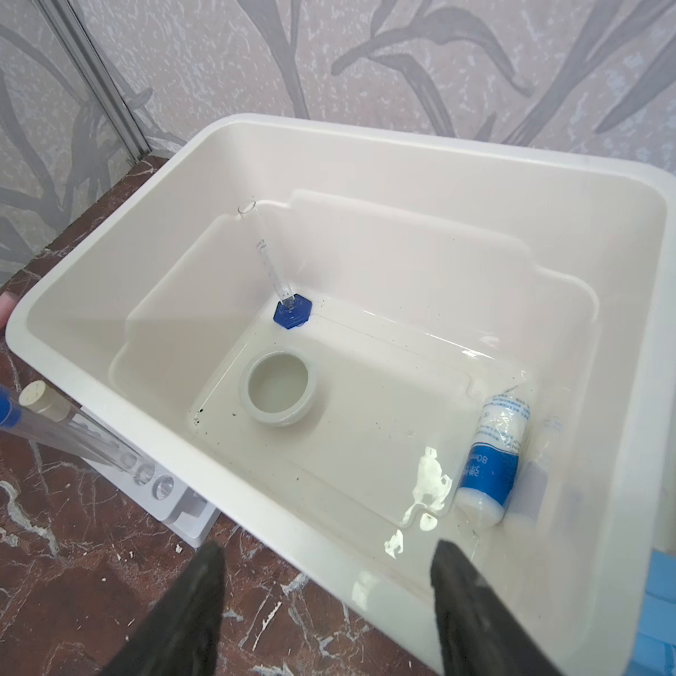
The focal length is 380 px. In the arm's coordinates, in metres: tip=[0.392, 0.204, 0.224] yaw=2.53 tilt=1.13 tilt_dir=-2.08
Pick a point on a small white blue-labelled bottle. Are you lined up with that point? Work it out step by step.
Small white blue-labelled bottle: at (493, 462)
Going straight down, the gripper lands at: (345, 580)
Offset right in the picture ≈ 0.087 m
Offset up in the picture ≈ 0.079 m
Picture right, in the arm's axes = (cos(yaw), sin(yaw)) = (cos(2.53), sin(2.53)) = (-0.819, 0.574)
Picture up, in the arm's axes = (-sin(yaw), cos(yaw)) = (-0.574, -0.819)
Move = offset right × picture right + offset up × picture up = 0.087 × (-0.819, 0.574) + 0.079 × (-0.574, -0.819) = (-0.117, -0.015) m
Goal = tip + move = (0.392, 0.204) + (-0.117, -0.015) = (0.275, 0.189) m
Length of the move = √((-0.117)² + (-0.015)²) = 0.118 m
Lined up (within 0.02 m)? 0.118 ≥ 0.02, so no
